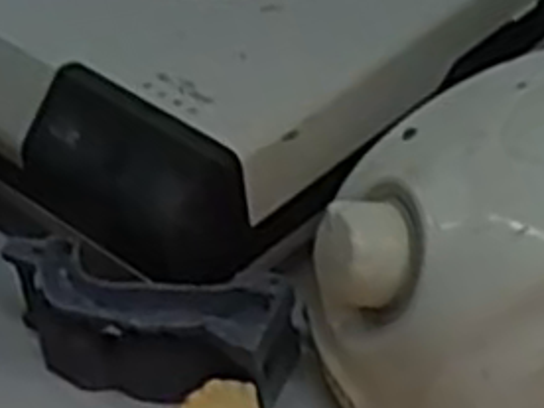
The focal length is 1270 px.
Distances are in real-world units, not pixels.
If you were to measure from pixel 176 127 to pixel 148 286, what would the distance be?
4.6 cm

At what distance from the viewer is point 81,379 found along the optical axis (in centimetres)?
38.0

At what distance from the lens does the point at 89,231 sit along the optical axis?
381 millimetres

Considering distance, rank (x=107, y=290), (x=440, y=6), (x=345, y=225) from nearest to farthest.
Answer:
(x=345, y=225)
(x=107, y=290)
(x=440, y=6)

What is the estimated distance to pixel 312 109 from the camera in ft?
1.211

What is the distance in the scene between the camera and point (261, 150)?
361 mm

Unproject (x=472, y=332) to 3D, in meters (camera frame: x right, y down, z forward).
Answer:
(0.050, 0.032, 0.317)

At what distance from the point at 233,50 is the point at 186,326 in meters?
0.084

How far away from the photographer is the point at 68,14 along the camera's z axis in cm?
39.5

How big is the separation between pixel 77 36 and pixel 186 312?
3.57 inches

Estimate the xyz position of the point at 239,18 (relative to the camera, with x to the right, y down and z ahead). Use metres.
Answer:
(-0.010, -0.057, 0.393)

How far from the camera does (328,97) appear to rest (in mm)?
372

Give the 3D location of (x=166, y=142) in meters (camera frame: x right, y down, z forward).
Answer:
(-0.030, -0.017, 0.362)

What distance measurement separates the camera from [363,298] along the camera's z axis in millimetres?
333

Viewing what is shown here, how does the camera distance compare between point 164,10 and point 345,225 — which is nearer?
point 345,225

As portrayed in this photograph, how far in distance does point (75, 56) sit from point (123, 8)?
0.079ft

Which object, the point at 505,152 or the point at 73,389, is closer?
the point at 505,152

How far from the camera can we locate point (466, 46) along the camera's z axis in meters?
0.413

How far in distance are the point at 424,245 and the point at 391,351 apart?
0.029 metres

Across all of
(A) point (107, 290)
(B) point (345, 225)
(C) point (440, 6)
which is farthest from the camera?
(C) point (440, 6)

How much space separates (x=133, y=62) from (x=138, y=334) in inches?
3.12

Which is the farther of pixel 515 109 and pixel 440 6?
pixel 440 6

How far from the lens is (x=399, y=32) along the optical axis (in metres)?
0.395
